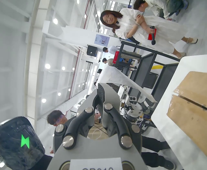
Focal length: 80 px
the spot at pixel (x=182, y=120) or the spot at pixel (x=172, y=72) nearer to camera
The spot at pixel (x=182, y=120)
Distance of the spot at pixel (x=172, y=28) relative to the spot at pixel (x=172, y=72)? In inches, please.
25.1 inches
What's the camera's distance to the spot at pixel (x=149, y=71)? In inches, please.
30.6 inches
Give me the depth of the spot at pixel (x=172, y=28). In inches, please.
37.8 inches
Which has the larger depth value, the spot at pixel (x=178, y=120) or the spot at pixel (x=154, y=37)?
The spot at pixel (x=154, y=37)
Distance from the spot at pixel (x=182, y=120) to the spot at pixel (x=154, y=37)? In inches, please.
44.7 inches
is the spot at pixel (x=132, y=120) further away than 40 inches from cam
No
